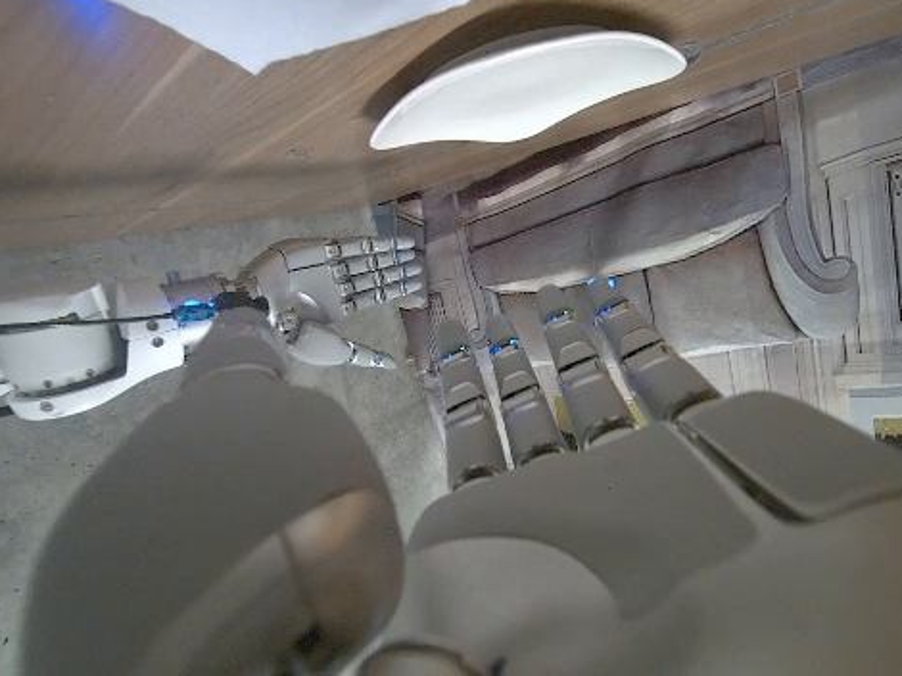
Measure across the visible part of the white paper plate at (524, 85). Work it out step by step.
True size ≈ 20.8 cm
Edges: (369, 143), (666, 44)
Size in the image = √((666 - 369)² + (143 - 44)²) = 313 px
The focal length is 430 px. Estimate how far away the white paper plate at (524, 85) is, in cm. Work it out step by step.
Distance from the camera = focal length × true size / size in the image = 430 × 20.8 / 313 = 28.6 cm
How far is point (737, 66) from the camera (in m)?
0.460
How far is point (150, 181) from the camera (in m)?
0.358
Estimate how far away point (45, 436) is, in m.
0.606
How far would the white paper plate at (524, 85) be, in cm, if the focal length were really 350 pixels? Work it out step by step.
Distance from the camera = focal length × true size / size in the image = 350 × 20.8 / 313 = 23.3 cm
